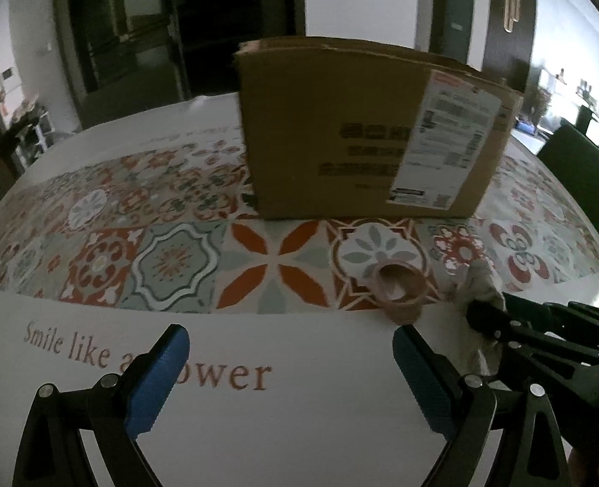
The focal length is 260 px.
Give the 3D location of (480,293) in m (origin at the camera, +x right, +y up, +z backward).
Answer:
(0.118, -0.031, -0.138)

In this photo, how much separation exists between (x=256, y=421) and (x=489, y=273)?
0.176m

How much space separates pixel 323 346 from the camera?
0.165 m

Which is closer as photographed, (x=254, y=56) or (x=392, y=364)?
(x=254, y=56)

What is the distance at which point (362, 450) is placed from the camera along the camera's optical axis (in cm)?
11.6

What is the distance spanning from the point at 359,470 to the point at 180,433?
113mm

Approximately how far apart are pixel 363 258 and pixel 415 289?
0.169 feet

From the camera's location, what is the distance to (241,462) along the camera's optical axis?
11.1 cm

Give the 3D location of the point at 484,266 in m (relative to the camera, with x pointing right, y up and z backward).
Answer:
(0.125, -0.014, -0.144)

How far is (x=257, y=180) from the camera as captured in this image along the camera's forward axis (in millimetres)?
206

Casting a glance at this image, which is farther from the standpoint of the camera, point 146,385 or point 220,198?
point 220,198

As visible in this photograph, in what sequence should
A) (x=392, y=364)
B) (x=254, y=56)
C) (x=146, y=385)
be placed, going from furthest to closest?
1. (x=392, y=364)
2. (x=254, y=56)
3. (x=146, y=385)

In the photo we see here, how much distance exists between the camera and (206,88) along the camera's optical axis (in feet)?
4.450

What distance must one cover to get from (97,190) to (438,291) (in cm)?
45.1

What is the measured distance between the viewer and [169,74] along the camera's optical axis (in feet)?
1.819

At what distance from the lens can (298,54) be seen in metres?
0.131

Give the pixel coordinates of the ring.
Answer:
[400,291]

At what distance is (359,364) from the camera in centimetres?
15.5
